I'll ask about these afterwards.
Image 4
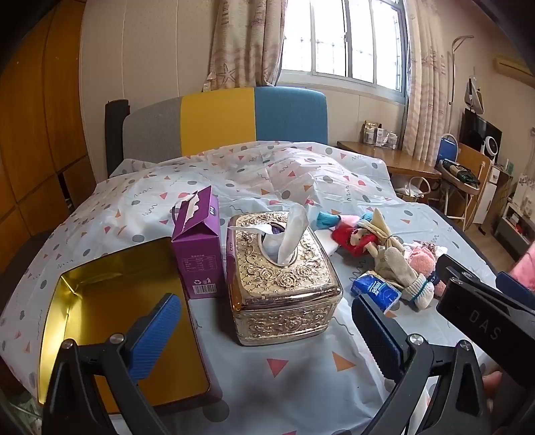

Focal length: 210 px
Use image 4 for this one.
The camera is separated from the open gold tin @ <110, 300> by 275 mm.
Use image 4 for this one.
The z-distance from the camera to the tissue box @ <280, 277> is 207 mm.
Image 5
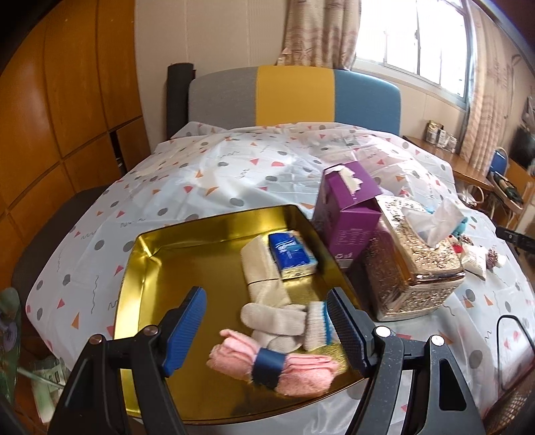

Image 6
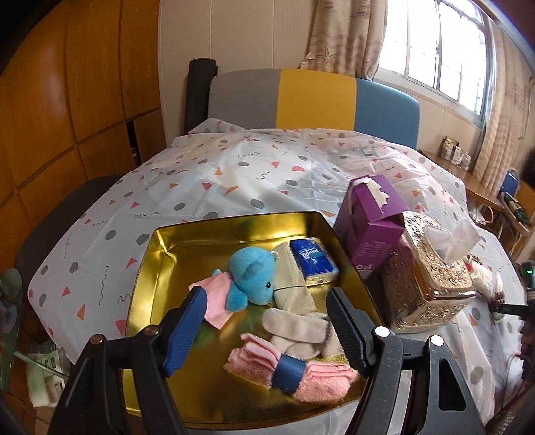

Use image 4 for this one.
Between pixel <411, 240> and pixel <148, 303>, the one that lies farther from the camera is pixel <411, 240>.
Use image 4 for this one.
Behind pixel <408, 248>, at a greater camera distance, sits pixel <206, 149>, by 582 mm.
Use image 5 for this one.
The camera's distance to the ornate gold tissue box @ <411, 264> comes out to 183 mm.
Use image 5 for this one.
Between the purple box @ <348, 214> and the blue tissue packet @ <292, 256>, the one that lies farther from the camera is the blue tissue packet.
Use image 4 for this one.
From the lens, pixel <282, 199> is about 592 mm away.
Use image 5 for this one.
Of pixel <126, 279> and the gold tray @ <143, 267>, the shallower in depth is pixel <126, 279>.
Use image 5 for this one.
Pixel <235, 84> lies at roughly 818 mm from the camera.
